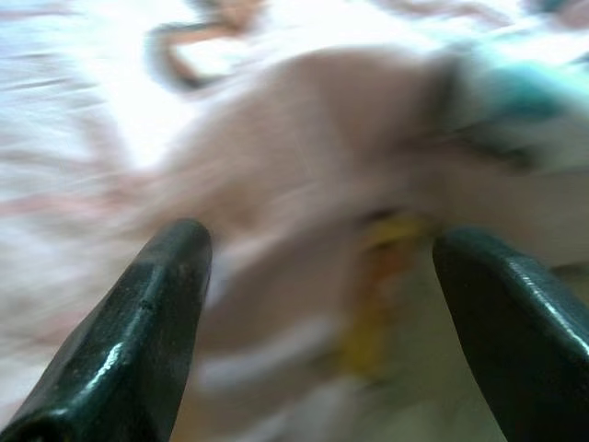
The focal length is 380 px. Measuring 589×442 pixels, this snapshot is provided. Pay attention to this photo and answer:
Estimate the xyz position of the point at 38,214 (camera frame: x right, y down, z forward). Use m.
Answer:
(-0.113, -0.003, 0.164)

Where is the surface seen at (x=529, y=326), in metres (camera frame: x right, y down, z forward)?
(0.041, 0.018, 0.064)

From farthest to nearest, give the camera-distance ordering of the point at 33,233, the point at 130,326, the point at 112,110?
the point at 112,110
the point at 33,233
the point at 130,326

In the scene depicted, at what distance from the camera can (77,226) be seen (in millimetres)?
163

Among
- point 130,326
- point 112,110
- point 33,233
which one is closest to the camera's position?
point 130,326

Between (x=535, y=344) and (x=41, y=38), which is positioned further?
(x=41, y=38)

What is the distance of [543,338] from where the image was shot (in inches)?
2.43

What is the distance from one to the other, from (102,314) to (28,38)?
9.10 inches

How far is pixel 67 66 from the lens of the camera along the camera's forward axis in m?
0.209

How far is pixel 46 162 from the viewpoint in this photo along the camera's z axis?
0.580 feet

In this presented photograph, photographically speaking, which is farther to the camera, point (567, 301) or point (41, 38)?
point (41, 38)

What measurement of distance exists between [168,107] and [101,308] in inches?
6.21

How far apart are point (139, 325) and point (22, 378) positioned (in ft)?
0.375

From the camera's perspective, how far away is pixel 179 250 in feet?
0.263

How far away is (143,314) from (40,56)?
0.219m

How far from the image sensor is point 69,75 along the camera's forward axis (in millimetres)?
205

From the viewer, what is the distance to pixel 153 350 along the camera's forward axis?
62 mm

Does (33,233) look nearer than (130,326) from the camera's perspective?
No

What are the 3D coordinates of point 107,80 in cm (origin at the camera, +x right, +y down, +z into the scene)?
(-10.4, -7.8, 20.7)

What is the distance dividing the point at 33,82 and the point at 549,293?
24.5 centimetres

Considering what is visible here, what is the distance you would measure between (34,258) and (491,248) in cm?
16.9

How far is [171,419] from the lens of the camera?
2.82 inches

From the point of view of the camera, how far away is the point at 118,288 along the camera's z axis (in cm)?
6.8
